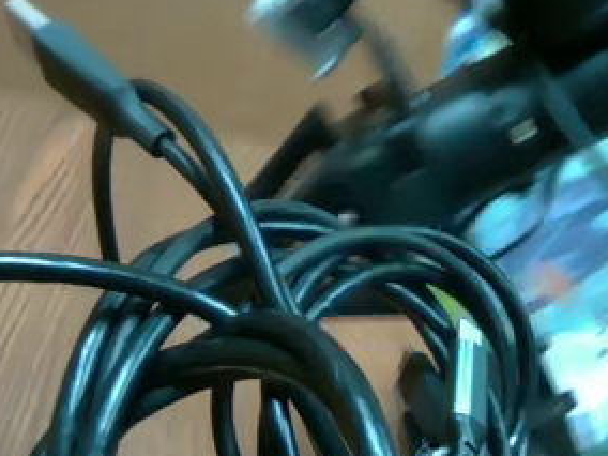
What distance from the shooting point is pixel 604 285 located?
1.16 meters

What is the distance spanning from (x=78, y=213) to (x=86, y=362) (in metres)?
0.66

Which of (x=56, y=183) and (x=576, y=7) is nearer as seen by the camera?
(x=576, y=7)

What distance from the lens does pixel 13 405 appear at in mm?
541

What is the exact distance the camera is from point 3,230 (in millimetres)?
694

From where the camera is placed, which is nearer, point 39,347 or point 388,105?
point 388,105

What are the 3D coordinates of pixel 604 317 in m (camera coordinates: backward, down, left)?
(-1.208, 0.164, -0.551)

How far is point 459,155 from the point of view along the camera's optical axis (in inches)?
11.04

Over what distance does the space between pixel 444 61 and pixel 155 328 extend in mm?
816

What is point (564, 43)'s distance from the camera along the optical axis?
26.8cm

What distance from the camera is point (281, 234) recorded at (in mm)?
149

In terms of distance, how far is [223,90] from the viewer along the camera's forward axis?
2.970 feet

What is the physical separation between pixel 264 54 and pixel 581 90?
2.095 ft

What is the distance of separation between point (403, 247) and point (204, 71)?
0.78 meters

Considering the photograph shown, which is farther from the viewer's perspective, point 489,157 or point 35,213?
point 35,213

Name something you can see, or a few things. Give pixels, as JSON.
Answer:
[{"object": "plug", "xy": [65, 54]}, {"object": "cables", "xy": [88, 405]}]

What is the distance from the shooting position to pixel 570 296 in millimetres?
1172

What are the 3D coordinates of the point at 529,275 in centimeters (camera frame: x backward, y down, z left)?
(-113.9, 7.9, -38.3)
